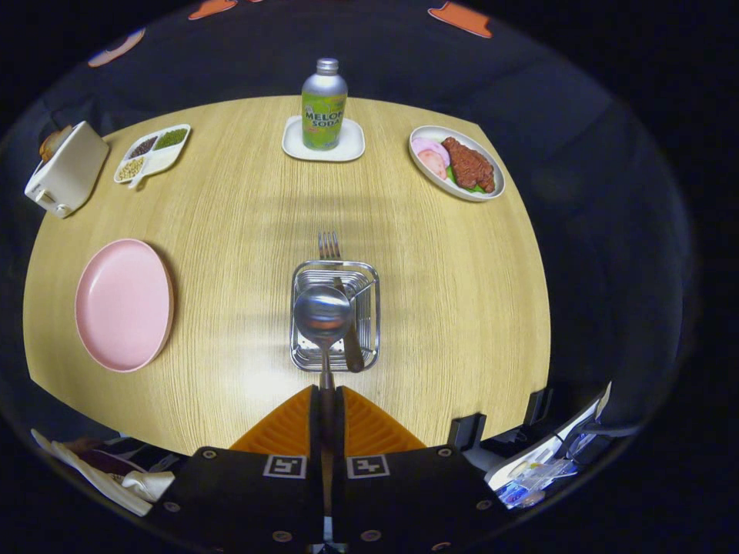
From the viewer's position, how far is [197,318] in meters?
0.26

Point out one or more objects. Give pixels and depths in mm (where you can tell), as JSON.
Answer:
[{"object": "white coaster", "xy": [294, 146], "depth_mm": 353}, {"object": "pink plate", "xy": [124, 304], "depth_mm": 223}, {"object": "divided snack tray", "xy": [156, 161], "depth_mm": 279}, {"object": "metal spoon", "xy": [323, 315]}, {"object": "wire cutlery holder", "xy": [369, 273]}, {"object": "toaster", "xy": [66, 170]}]

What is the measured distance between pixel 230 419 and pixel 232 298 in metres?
0.18

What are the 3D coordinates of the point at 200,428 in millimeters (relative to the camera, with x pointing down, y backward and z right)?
(222, -207, -203)

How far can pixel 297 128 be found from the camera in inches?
14.34

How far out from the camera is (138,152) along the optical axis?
27.0 cm

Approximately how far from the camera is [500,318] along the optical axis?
344 mm

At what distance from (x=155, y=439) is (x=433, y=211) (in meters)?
0.57

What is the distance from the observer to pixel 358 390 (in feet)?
0.90

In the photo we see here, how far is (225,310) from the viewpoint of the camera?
267 millimetres

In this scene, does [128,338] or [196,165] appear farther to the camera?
[196,165]

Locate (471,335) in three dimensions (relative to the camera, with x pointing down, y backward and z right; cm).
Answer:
(9.0, -32.5, 14.5)

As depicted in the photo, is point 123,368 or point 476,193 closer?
point 123,368

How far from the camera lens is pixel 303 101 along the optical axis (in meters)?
0.25

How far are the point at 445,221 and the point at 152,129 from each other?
0.66m

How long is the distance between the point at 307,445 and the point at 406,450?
0.04 meters

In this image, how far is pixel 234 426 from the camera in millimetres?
223

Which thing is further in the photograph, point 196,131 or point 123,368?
point 196,131
